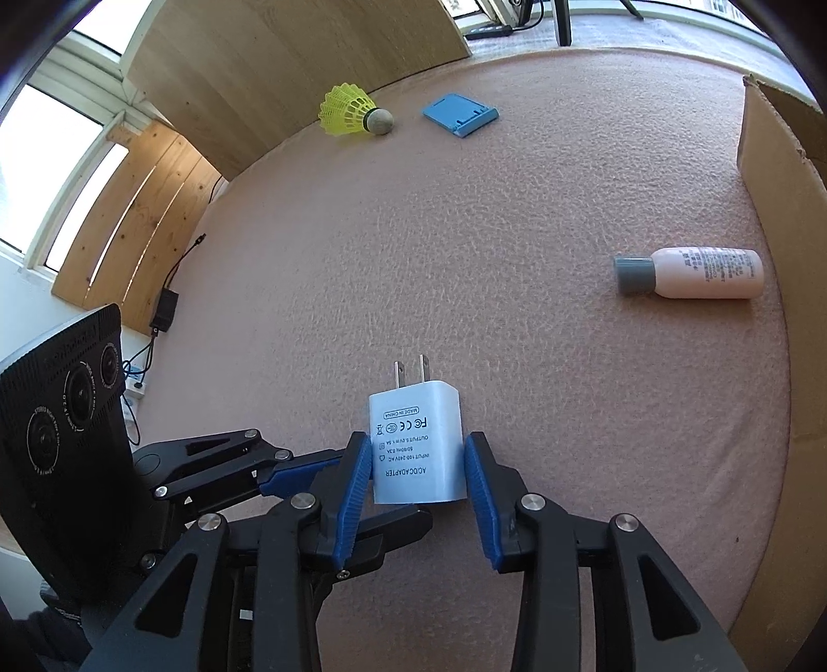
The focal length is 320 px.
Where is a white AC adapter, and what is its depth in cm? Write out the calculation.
Location: (416, 446)
Edge pixels: (413, 383), (420, 503)
Span in the image = √((420 − 413)² + (503 − 383)²) = 120 px
Real span ≈ 4.5 cm
Distance = focal length × real span ÷ span in the image = 320 × 4.5 ÷ 120 = 12.0 cm
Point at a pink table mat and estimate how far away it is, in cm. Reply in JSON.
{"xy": [464, 259], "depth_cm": 15.7}
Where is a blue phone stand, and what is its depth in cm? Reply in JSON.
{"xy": [460, 113], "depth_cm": 19.4}
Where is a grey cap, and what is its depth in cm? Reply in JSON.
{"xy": [635, 276], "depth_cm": 9.8}
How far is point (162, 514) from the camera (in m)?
0.08
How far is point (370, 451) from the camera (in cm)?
11.7
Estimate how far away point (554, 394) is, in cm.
11.6
